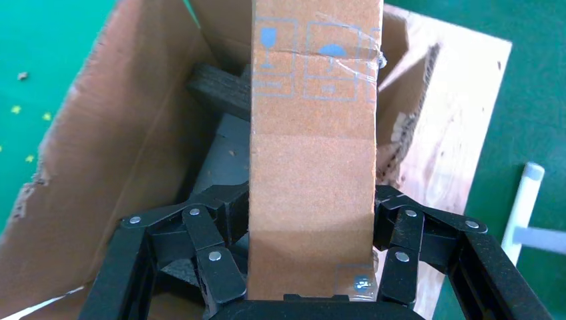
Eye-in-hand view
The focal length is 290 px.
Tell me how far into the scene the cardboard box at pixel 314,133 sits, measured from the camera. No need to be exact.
Estimated at 11 cm.
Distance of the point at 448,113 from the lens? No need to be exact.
About 100 cm from the camera.
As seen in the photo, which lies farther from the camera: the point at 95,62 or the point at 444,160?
The point at 444,160 is further.
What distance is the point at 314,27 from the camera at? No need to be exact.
11 cm from the camera.
